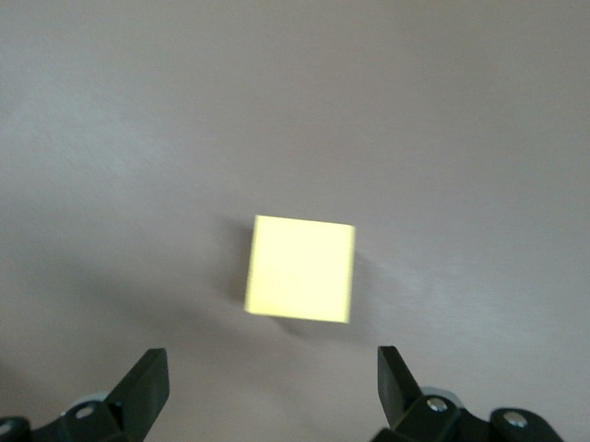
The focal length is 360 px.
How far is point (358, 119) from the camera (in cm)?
29.9
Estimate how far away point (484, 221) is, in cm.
29.0
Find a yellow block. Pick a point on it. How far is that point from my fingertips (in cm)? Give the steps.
Where the fingertips would meet: at (273, 352), depth: about 16.4 cm
Yellow block: at (300, 278), depth: about 21.5 cm
Forward = object depth - fingertip depth = 21.5 - 16.4 = 5.1 cm
Right of the fingertips: about 1.3 cm
Down from the fingertips: about -2.6 cm
Straight-line distance = sqrt(forward^2 + right^2 + down^2) = sqrt(5.1^2 + 1.3^2 + (-2.6)^2) = 5.9 cm
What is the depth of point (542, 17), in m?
0.321
